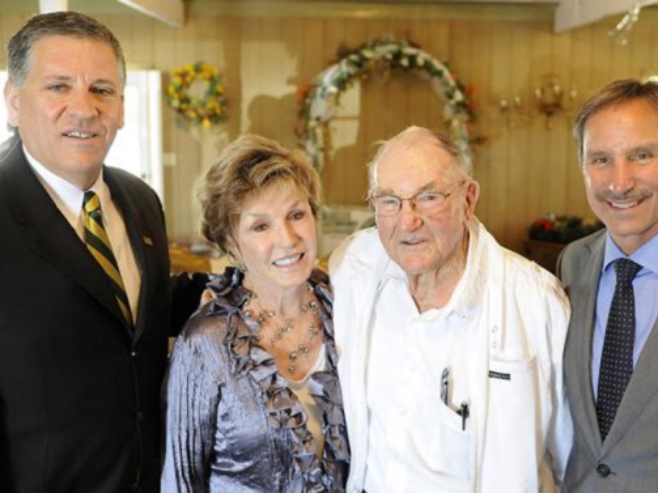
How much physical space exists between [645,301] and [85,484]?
1354mm

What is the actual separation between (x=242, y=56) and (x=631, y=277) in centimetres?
625

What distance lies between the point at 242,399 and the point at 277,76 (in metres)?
6.07

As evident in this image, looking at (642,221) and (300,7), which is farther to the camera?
(300,7)

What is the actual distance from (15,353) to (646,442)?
54.1 inches

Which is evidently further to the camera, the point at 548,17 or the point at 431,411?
the point at 548,17

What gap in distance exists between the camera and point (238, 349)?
6.19 feet

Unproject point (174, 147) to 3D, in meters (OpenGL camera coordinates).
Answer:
(-1.52, 0.98, -7.60)

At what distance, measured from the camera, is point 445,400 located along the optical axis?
6.05ft

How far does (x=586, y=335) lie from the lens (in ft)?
5.93

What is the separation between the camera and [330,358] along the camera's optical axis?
6.59 feet

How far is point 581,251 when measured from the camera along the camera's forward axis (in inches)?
80.5

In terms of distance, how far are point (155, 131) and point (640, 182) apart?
6247mm

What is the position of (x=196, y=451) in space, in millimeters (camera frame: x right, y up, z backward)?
(-323, -503, -1884)

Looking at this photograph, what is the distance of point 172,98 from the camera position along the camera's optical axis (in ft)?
24.4

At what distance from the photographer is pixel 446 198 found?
1.83 m

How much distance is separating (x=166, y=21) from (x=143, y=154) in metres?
1.31

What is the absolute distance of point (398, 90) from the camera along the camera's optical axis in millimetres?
7573

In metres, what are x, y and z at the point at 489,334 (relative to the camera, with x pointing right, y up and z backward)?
(0.38, -0.21, -1.82)

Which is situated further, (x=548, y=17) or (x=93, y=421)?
(x=548, y=17)

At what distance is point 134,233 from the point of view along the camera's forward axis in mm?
1978
